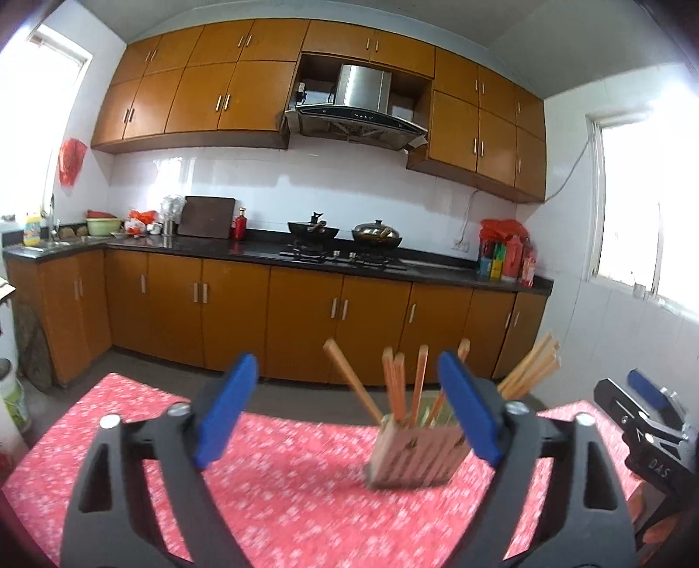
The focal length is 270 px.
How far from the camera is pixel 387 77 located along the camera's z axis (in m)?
1.341

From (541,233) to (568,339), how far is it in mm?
852

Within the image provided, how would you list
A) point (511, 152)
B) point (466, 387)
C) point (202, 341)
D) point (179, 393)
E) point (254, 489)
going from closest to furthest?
point (466, 387), point (254, 489), point (179, 393), point (202, 341), point (511, 152)

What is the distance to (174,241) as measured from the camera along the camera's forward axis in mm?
1375

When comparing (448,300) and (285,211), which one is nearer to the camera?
(448,300)

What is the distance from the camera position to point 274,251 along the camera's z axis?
142.2 cm

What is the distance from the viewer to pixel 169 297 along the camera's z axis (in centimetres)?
122.5

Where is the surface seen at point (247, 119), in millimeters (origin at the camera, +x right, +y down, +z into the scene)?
(-578, -949, 1254)

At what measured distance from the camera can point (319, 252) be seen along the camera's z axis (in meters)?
1.504

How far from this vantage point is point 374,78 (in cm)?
133.2

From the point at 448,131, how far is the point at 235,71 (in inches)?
55.33

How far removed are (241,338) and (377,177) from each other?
137.2cm

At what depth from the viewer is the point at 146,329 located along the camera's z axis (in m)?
1.242

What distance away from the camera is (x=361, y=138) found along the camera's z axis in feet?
5.234

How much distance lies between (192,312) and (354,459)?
125.3 centimetres

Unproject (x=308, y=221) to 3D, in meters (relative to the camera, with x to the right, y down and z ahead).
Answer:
(-0.274, -0.434, 1.782)

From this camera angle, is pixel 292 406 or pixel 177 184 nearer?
pixel 292 406

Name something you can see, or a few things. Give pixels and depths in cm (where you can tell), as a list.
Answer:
- bucket (13, 401)
- slatted wooden utensil holder (413, 452): 26.8 cm
- red flowered tablecloth (284, 489): 26.7 cm
